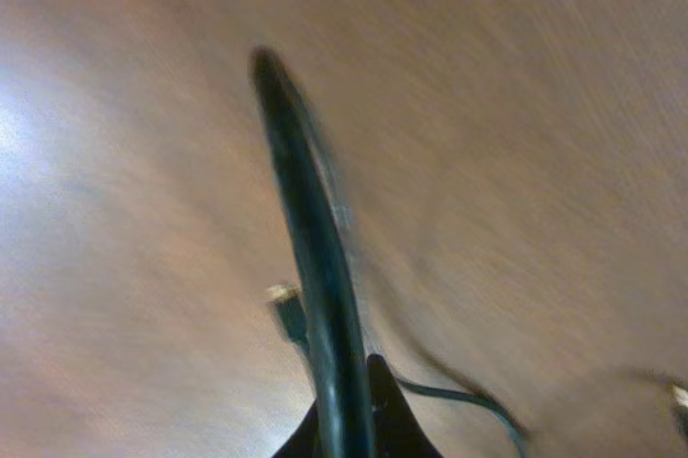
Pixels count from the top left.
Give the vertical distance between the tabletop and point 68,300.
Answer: It's 0.0cm up.
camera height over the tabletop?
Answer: It's 24.2cm up.
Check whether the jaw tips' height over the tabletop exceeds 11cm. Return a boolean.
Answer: True
